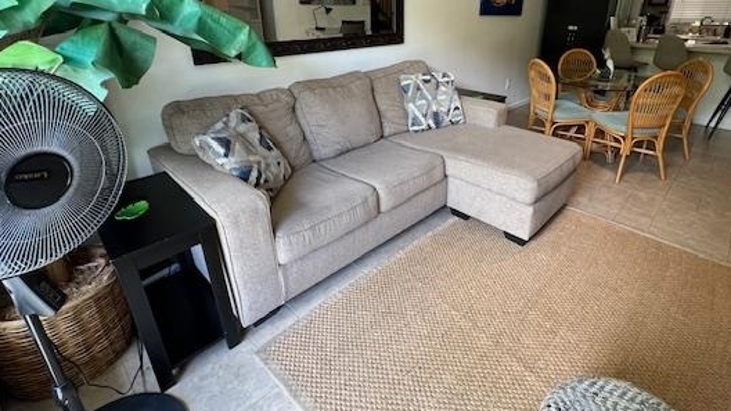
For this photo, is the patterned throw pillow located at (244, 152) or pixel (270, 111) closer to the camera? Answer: The patterned throw pillow located at (244, 152).
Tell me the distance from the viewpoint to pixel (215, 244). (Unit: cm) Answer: Approx. 158 centimeters.
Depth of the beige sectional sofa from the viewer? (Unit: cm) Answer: Approx. 211 centimeters.
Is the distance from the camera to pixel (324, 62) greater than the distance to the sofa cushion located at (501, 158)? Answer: Yes.
